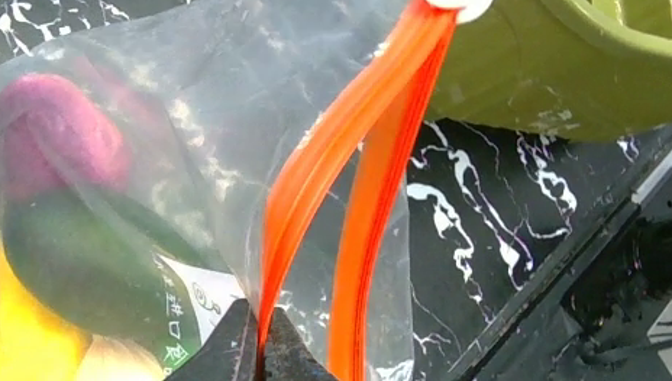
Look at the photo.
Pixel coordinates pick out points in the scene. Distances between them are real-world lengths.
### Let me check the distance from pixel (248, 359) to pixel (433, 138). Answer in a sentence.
I'd say 14.9 inches.

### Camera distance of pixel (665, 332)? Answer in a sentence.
Pixel (665, 332) sits about 20.5 inches away.

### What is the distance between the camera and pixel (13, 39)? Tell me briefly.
Around 13.6 inches.

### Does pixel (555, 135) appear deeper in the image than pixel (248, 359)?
yes

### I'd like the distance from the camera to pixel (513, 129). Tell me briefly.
Around 18.4 inches.

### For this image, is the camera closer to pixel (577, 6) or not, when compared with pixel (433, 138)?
yes

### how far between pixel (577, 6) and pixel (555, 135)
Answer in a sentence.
They're about 9.2 inches apart.

